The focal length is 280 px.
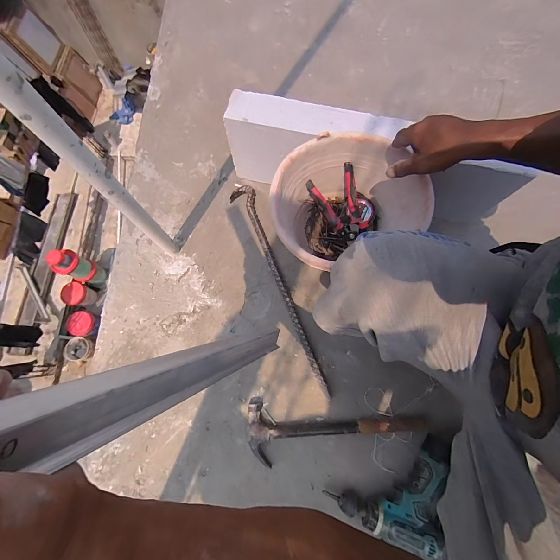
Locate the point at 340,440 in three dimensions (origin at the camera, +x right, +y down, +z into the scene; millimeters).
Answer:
(123, 327, 576)

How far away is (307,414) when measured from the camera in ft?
1.920

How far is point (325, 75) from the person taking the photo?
0.871m

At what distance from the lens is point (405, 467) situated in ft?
1.818

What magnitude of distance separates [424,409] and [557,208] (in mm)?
595

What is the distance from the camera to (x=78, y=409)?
14.6cm

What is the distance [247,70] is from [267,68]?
7.0cm

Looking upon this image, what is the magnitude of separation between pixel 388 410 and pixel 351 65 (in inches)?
38.18

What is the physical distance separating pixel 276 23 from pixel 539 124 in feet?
3.028

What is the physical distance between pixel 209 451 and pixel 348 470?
280mm

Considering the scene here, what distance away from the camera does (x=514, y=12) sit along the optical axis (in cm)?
89.0

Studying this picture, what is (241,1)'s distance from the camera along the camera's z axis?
958mm

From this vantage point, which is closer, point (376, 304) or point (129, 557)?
point (129, 557)

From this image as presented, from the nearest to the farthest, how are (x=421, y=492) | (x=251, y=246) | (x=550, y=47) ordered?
(x=421, y=492) → (x=251, y=246) → (x=550, y=47)

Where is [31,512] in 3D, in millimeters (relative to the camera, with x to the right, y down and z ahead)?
(-88, 82, 99)

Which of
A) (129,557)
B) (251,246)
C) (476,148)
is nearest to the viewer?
(129,557)

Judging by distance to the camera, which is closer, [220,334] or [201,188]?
[220,334]

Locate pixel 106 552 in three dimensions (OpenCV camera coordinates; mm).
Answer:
(-71, 111, 115)

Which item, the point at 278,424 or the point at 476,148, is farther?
the point at 278,424

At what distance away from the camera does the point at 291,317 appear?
0.626 m

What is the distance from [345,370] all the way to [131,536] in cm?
55.0

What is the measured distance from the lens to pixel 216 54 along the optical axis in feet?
2.859

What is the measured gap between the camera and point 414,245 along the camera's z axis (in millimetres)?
280
